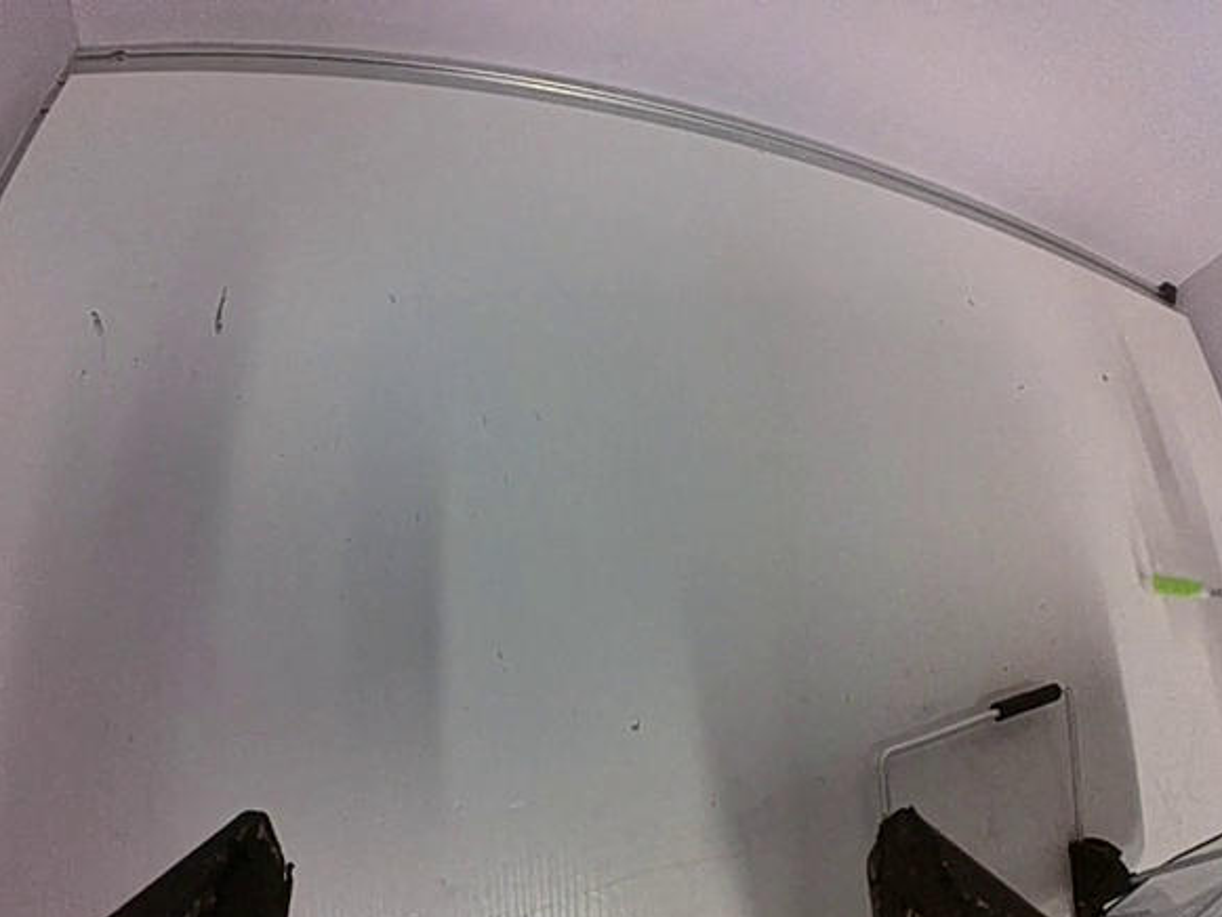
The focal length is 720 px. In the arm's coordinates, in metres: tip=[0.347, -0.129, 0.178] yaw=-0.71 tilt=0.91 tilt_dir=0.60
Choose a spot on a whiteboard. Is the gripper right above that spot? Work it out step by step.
Whiteboard: at (489, 488)
Where the gripper would land: (436, 814)
Error right in the image ≈ 0.014 m
Error up in the image ≈ 0.135 m
Image right, in the arm's axes = (cos(yaw), sin(yaw)) = (cos(-0.71), sin(-0.71)) = (0.758, -0.652)
Image up, in the arm's axes = (-sin(yaw), cos(yaw)) = (0.652, 0.758)
Move = error right × image right + error up × image up = 0.014 × (0.758, -0.652) + 0.135 × (0.652, 0.758) = (0.099, 0.093) m
Goal = tip + move = (0.347, -0.129) + (0.099, 0.093) = (0.446, -0.036) m
Distance to move = √(0.099² + 0.093²) = 0.136 m
Lined up (within 0.02 m)? 0.136 ≥ 0.02, so no
